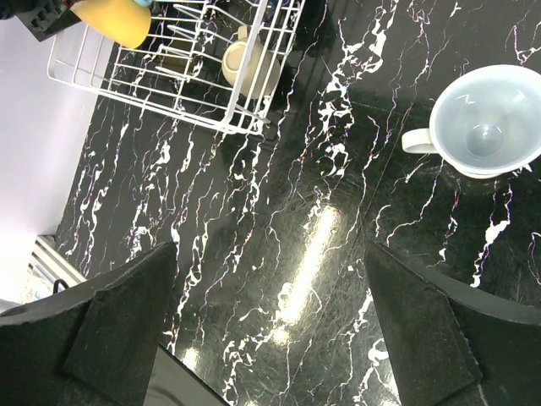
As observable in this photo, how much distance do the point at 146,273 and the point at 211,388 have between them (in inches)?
17.68

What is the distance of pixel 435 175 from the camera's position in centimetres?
36.0

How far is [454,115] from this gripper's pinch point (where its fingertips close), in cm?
24.1

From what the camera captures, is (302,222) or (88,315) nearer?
(88,315)

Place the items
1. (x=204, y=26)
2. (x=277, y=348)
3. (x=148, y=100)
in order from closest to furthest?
(x=277, y=348) < (x=204, y=26) < (x=148, y=100)

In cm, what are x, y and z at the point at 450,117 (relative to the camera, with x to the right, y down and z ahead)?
(15.7, -7.9, 29.1)

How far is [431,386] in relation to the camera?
0.09 metres

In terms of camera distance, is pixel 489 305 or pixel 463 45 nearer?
pixel 489 305

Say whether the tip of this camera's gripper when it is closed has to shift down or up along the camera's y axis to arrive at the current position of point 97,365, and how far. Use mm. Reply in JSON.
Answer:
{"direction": "down", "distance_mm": 21}

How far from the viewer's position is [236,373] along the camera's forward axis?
468 mm

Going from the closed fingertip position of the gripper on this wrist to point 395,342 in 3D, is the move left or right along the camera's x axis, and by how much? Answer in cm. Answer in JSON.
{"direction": "right", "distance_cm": 4.4}

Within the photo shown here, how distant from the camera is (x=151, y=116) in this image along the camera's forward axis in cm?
58.6

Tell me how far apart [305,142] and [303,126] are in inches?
0.88

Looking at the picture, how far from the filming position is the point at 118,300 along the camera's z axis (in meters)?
0.10

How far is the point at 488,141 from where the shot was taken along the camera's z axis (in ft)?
1.05

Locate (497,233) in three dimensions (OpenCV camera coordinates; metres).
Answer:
(0.225, 0.027, 0.329)

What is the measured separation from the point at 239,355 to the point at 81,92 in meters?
0.61

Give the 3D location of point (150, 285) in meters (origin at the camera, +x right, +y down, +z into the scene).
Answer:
(-0.044, 0.028, 0.118)

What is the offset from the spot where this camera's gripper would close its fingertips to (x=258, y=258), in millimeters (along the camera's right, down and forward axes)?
(-20, 52, 312)

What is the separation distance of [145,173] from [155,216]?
7.9 cm

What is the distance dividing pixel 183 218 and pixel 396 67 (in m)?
0.37

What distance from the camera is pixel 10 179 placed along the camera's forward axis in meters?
0.66

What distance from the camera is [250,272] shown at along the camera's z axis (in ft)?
1.53

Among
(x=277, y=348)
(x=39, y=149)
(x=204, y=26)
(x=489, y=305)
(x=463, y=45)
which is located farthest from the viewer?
(x=39, y=149)

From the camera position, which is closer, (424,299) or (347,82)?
(424,299)

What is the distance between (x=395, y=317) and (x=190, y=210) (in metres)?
0.45

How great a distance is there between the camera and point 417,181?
1.209 feet
